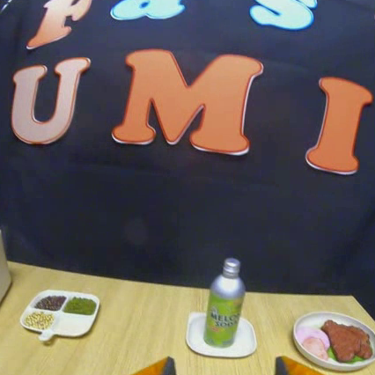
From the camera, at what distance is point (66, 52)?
73.4 centimetres

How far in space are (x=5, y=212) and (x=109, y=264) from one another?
0.435 m

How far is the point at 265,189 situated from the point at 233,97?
0.285m

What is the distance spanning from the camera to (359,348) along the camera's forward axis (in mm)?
397

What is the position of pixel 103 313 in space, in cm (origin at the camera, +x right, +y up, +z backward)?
(-19.6, -30.5, -56.3)

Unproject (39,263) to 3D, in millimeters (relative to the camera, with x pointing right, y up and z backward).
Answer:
(-516, -267, -869)

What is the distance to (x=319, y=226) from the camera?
28.30 inches

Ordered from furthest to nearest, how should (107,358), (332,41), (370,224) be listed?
(370,224)
(332,41)
(107,358)

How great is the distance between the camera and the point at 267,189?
2.365ft

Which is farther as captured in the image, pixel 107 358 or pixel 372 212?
pixel 372 212

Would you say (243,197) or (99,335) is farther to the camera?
(243,197)

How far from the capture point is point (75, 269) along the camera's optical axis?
85.0 centimetres

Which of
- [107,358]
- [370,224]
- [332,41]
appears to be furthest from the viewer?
[370,224]

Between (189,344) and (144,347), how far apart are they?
0.085 metres

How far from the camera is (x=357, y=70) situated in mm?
636

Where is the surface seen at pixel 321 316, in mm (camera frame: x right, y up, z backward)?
(300, -326, -538)

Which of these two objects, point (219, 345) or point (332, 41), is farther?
point (332, 41)

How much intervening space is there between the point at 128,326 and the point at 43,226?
0.502 meters

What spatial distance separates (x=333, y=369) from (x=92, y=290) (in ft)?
1.937

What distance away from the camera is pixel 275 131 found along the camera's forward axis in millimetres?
693

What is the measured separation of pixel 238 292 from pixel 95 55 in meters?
0.791

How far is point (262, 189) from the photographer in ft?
2.371

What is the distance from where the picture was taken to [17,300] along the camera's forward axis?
1.834 ft
